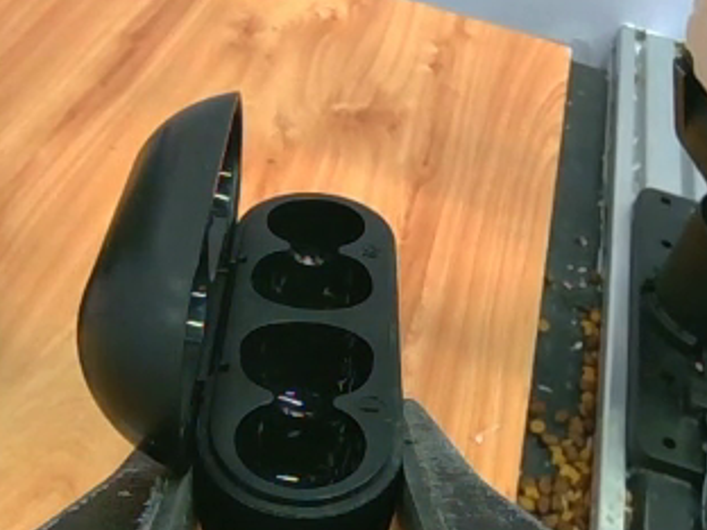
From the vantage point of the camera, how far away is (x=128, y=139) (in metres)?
0.51

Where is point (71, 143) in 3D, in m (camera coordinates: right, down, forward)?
(-0.144, -0.061, 0.494)

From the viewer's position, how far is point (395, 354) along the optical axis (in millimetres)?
118

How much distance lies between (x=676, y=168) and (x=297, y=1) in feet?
0.87

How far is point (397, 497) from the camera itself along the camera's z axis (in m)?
0.10

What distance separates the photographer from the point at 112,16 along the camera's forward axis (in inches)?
23.24

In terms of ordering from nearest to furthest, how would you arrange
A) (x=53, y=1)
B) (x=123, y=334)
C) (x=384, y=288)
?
1. (x=123, y=334)
2. (x=384, y=288)
3. (x=53, y=1)

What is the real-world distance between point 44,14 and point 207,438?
0.53 meters

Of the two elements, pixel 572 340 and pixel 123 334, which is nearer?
pixel 123 334

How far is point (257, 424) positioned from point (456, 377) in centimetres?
33.0

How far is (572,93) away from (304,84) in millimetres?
196

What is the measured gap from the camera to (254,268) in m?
0.13

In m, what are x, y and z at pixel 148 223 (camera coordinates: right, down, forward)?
(-0.023, -0.005, 0.110)

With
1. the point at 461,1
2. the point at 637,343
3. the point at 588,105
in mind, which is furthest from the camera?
the point at 461,1

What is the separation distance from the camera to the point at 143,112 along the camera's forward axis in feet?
1.73

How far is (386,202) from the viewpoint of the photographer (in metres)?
0.51

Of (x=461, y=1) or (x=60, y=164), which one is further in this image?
(x=461, y=1)

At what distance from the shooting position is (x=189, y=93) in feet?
1.80

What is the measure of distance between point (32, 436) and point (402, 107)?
31.1cm

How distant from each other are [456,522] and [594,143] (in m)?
0.56

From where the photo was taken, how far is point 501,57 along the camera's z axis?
0.66m

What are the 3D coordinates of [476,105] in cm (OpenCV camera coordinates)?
(7.4, -9.7, 60.7)
